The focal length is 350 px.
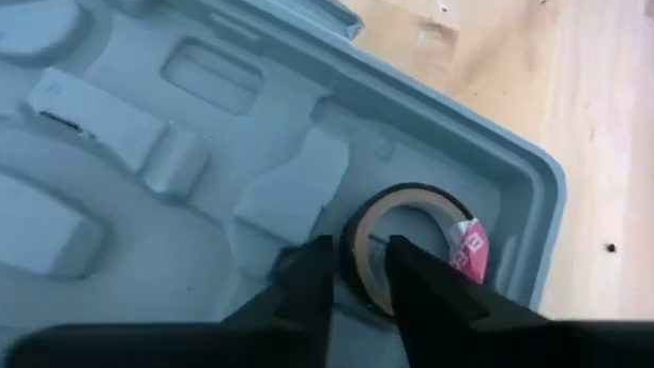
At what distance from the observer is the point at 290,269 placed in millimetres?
79

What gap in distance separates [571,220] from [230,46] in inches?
5.74

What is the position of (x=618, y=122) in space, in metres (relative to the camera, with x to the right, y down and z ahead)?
(0.130, -0.027, 0.154)

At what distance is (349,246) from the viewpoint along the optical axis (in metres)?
0.098

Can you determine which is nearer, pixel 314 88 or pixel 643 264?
pixel 314 88

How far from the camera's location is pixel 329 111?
0.120m

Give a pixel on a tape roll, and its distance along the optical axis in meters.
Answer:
(362,245), 0.097 meters

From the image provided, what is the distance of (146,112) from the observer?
0.108m

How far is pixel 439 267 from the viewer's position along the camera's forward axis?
0.080 metres

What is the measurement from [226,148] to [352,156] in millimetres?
41

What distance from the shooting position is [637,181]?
150 mm

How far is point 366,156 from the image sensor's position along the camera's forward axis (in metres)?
0.116

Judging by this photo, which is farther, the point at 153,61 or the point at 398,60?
the point at 398,60

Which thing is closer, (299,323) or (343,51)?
(299,323)

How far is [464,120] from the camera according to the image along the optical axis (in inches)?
4.18

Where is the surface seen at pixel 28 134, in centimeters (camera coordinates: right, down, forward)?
(-8.9, -1.5, 10.2)

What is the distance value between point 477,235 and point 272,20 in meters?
0.089
